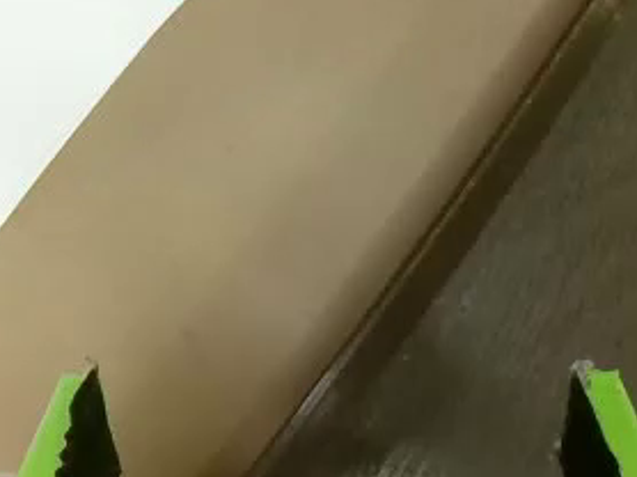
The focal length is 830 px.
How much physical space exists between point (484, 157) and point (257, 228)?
0.07 meters

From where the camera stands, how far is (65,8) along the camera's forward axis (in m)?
0.25

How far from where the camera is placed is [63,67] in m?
0.25

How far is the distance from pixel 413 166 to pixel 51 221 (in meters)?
0.11

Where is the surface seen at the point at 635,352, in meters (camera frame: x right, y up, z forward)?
(0.105, -0.039, 0.260)

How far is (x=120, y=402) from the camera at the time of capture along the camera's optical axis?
0.24 meters

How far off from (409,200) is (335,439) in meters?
0.08

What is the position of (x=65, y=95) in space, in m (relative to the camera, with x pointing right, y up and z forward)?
(-0.079, 0.043, 0.247)

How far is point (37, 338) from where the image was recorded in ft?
0.79

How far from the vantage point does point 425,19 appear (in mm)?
264

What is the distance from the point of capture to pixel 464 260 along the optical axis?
0.834 ft

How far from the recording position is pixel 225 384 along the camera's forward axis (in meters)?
0.25

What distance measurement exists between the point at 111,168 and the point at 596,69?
16.3cm

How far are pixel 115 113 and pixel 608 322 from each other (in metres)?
0.17

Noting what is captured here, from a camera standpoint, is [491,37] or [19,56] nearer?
[19,56]

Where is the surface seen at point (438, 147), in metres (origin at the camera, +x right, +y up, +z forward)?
(0.038, 0.029, 0.261)

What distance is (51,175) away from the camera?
245mm

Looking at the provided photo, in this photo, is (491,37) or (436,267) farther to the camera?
(491,37)

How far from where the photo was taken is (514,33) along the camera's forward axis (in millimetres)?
268
